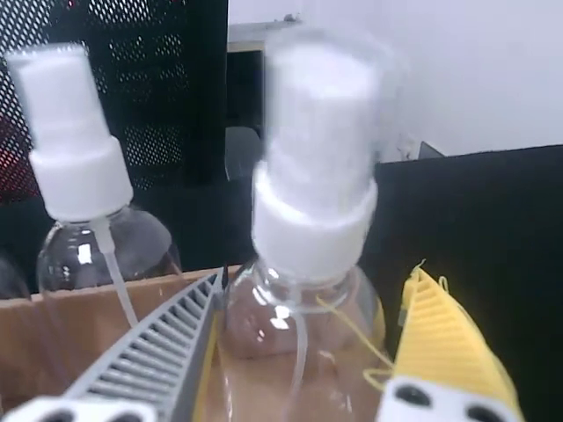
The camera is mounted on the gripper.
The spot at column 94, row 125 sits 3.9 inches from the camera.
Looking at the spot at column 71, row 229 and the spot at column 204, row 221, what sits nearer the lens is the spot at column 71, row 229.
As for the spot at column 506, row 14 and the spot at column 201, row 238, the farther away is the spot at column 506, row 14.
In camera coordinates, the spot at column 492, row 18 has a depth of 41.7 inches.
